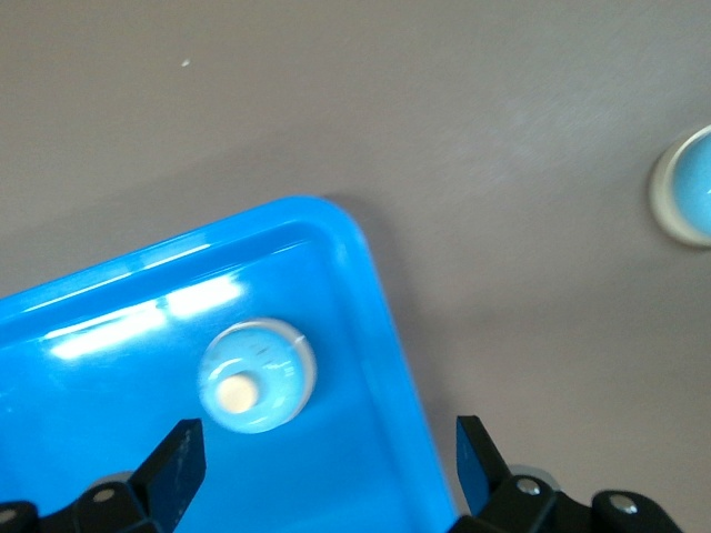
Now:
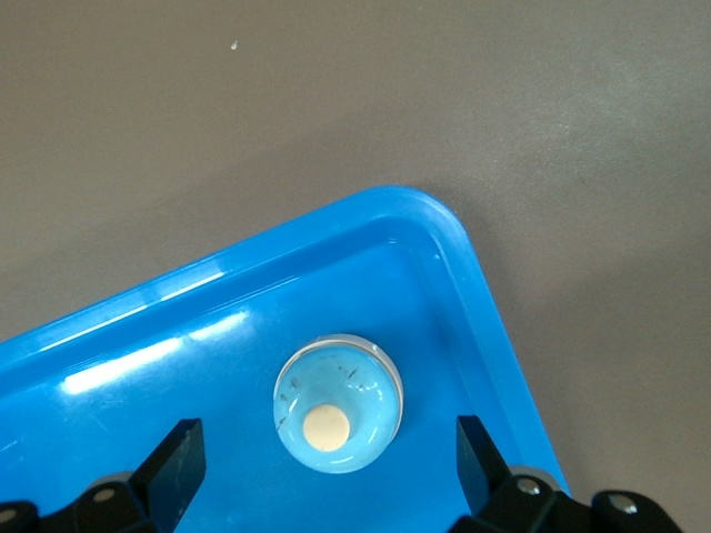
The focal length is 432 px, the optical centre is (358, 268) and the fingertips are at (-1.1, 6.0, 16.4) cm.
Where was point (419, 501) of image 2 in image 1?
[322, 464]
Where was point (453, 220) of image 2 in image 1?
[356, 229]
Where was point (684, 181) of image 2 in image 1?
[562, 204]
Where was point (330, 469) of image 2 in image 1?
[240, 429]
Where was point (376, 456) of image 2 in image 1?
[282, 422]
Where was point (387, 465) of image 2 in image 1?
[293, 431]
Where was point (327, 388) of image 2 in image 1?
[241, 361]
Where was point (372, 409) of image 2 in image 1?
[278, 382]
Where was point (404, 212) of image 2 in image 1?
[317, 219]
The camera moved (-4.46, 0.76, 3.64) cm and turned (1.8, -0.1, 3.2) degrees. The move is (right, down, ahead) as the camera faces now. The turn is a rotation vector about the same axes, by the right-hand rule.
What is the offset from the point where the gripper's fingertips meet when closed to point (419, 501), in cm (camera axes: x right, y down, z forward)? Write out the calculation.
In image 1: (322, 464)
Lens distortion: small
Without the rotation = (322, 464) rotated by (-1.8, 0.1, -3.2) degrees = (334, 482)
Shift in x = 334 - 419 = -85 px
Pixels from centre = 334 - 358 = -24 px
Depth = (focal length · move right - pixels from centre · move ahead) / shift = (432 · (-4.46) - (-24) · 3.64) / (-85) = (-1926.72 - (-87.36)) / (-85) = -1839.36 / (-85) = 21.6 cm
Right of the camera ≈ 3.1 cm
Down from the camera ≈ 11.8 cm
Offset = (right, down, depth) - fingertips = (3.1, 11.8, 21.6) - (-1.1, 6.0, 16.4) = (4.2, 5.8, 5.2) cm
Is that point where the fingertips would close? no
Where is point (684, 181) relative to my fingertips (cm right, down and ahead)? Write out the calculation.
In image 1: (562, 204)
Lens distortion: small
Without the rotation = (562, 204) rotated by (-1.8, 0.1, -3.2) degrees = (558, 207)
Shift in x = 558 - 684 = -126 px
Pixels from centre = 558 - 358 = 200 px
Depth = (focal length · move right - pixels from centre · move ahead) / shift = (432 · (-4.46) - 200 · 3.64) / (-126) = (-1926.72 - 728) / (-126) = -2654.72 / (-126) = 21.1 cm
Right of the camera ≈ 16.2 cm
Down from the camera ≈ -4.3 cm
Offset = (right, down, depth) - fingertips = (16.2, -4.3, 21.1) - (-1.1, 6.0, 16.4) = (17.3, -10.3, 4.7) cm
Is that point where the fingertips would close? no
